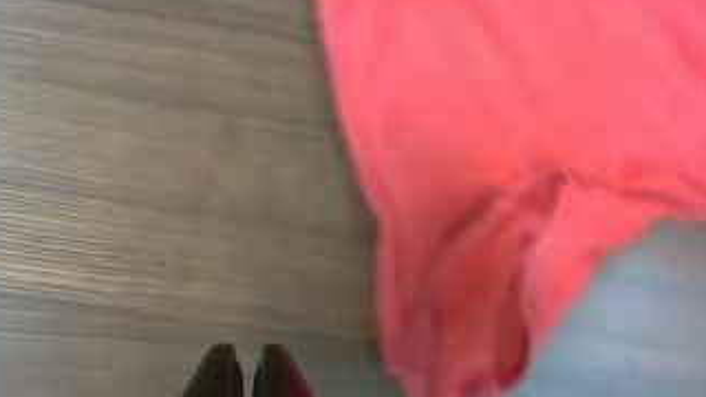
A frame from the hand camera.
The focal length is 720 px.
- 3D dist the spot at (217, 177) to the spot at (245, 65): 6cm
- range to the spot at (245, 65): 36cm
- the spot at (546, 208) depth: 44cm
